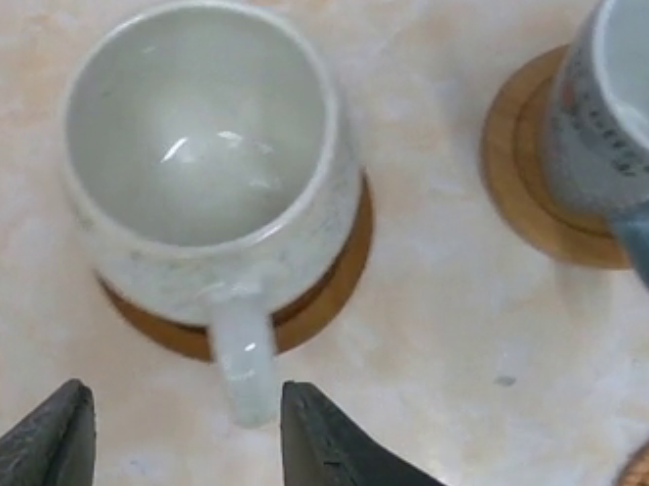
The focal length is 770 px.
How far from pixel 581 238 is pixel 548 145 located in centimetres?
4.3

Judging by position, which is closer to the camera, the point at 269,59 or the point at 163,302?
the point at 163,302

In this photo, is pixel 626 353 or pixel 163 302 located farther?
pixel 626 353

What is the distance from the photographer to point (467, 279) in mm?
300

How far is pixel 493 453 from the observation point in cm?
28.4

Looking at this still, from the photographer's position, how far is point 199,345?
280 millimetres

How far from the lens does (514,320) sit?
0.296m

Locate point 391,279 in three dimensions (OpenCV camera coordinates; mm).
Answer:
(24, 14, 298)

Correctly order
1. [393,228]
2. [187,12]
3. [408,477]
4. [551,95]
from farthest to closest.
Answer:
[393,228], [551,95], [187,12], [408,477]

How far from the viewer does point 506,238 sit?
0.304 metres

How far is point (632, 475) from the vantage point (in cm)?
28.0

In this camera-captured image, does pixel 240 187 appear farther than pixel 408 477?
Yes

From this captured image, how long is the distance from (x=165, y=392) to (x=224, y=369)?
87mm

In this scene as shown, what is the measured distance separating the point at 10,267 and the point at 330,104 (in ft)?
0.503

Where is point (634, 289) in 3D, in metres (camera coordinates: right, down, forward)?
(0.113, 0.018, 0.301)

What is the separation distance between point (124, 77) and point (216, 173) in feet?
0.203

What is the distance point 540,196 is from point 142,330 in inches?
6.18

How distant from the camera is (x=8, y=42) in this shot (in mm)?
317

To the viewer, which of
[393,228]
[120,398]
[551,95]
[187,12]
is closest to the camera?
[187,12]

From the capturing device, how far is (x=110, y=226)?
198 millimetres

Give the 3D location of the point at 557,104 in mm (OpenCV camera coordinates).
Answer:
(70, -42, 251)

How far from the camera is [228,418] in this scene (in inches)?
11.11

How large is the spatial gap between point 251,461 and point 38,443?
18.3 cm
